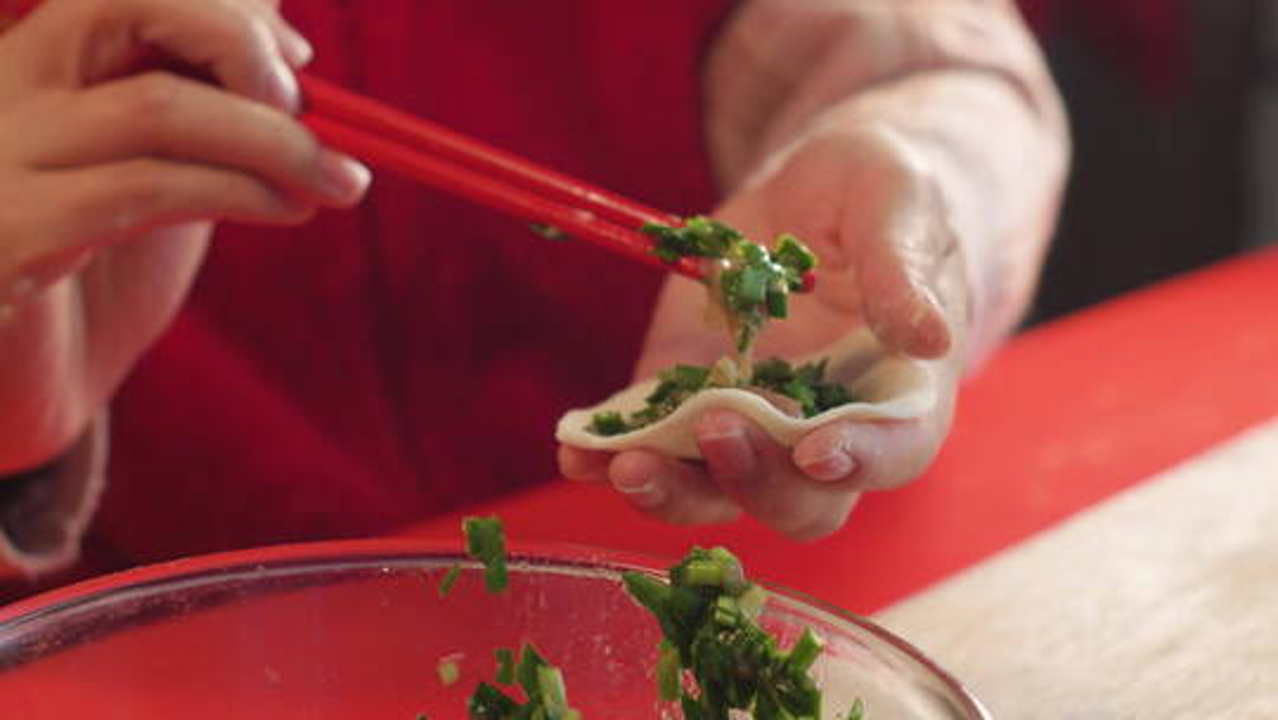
What's the scattered chive piece at (488,550)'s width?
=> ~0.008 m
Please estimate the real-world length of the white dough wrapper at (843,363), taking its longest visible dimension.
=> ~0.093 m
The red chopstick at (481,171) and the scattered chive piece at (488,550): which one is nearer to the camera?
=> The scattered chive piece
Depth to the white dough wrapper at (843,363), please.
=> ~0.651 m
